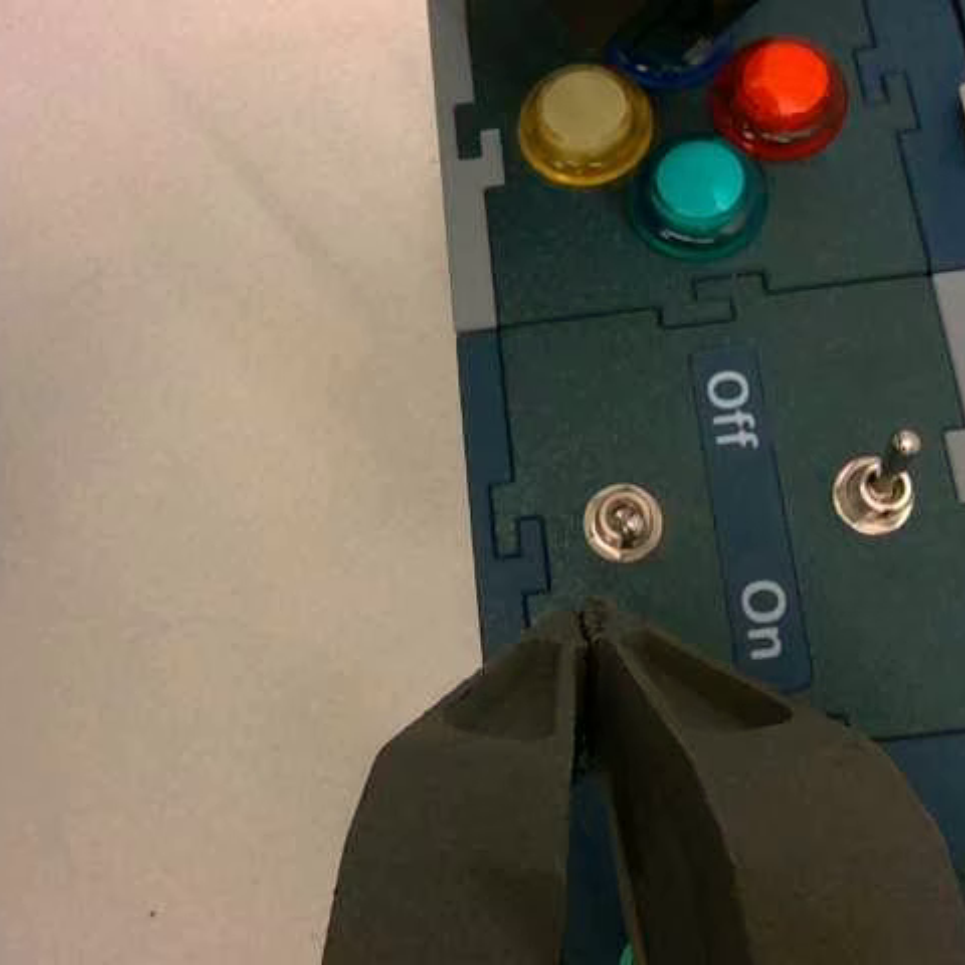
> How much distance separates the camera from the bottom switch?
About 19 centimetres.
